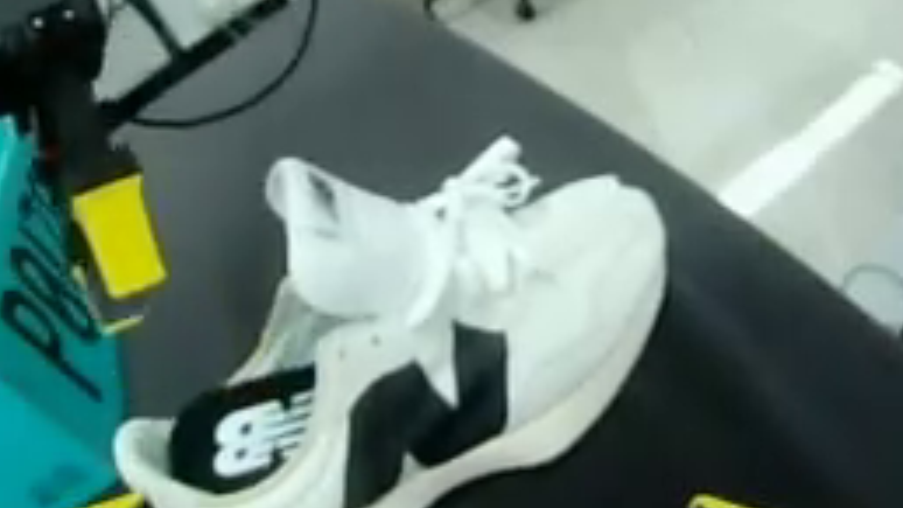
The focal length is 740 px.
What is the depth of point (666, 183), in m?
0.435
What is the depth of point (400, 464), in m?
0.317
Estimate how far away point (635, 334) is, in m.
0.346
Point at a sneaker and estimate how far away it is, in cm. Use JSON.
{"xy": [460, 331], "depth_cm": 32.7}
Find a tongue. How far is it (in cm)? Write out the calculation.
Position in the image: (358, 243)
Edges: (344, 183), (344, 317)
Size in pixels = 317 − 183 = 134 px
Real size ≈ 5.4 cm
Depth = focal length × real size ÷ size in pixels = 740 × 5.4 ÷ 134 = 29.8 cm
